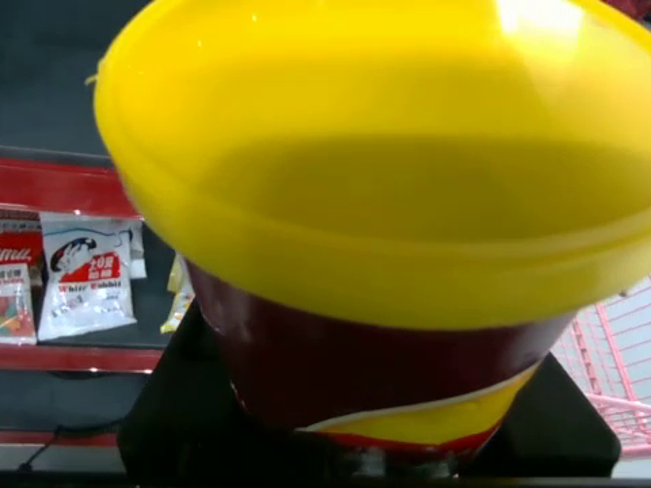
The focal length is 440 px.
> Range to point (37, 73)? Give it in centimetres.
~37.1cm.
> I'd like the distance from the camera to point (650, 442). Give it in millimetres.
~709mm.
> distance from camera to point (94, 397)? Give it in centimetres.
~96.4cm.
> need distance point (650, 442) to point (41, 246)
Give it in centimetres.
~99.7cm.
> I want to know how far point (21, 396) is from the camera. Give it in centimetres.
~93.6cm.
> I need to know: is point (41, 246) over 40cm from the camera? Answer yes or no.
Yes.
